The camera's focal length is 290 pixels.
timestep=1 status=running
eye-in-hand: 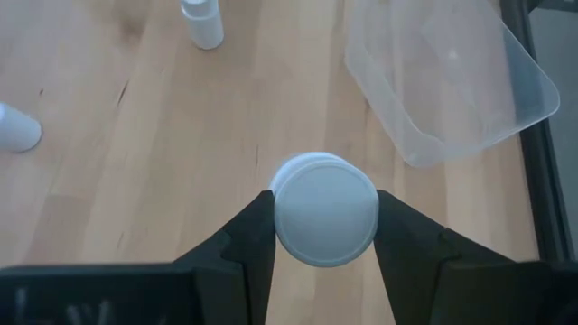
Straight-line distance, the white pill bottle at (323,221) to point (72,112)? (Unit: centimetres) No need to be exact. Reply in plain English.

Around 35 cm.

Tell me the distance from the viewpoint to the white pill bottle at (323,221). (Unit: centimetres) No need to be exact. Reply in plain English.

Close to 10 cm.

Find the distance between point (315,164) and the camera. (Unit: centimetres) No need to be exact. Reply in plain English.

Estimated at 10 cm.

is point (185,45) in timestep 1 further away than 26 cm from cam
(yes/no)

yes

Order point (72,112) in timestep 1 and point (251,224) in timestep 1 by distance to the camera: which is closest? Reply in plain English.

The nearer one is point (251,224) in timestep 1.

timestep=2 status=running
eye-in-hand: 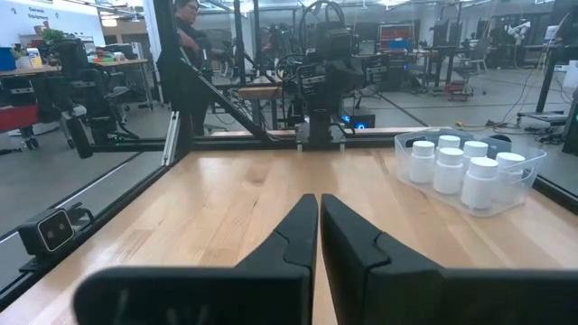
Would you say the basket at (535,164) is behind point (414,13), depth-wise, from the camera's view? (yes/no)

no

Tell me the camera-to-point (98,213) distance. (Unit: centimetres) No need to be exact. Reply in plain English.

I'd say 49 cm.

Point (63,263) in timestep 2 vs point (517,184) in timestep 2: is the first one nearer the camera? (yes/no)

yes

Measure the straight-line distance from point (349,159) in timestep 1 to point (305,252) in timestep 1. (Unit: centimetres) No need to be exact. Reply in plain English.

roughly 24 cm

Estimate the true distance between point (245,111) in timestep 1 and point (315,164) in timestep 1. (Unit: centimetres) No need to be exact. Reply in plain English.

The distance is about 26 cm.

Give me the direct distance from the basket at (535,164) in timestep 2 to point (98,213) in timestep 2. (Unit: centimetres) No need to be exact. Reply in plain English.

Estimated: 69 cm.

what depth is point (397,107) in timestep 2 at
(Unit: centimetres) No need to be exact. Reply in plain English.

It's roughly 410 cm from the lens.

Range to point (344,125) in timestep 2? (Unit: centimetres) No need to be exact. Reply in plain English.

It's about 82 cm away.

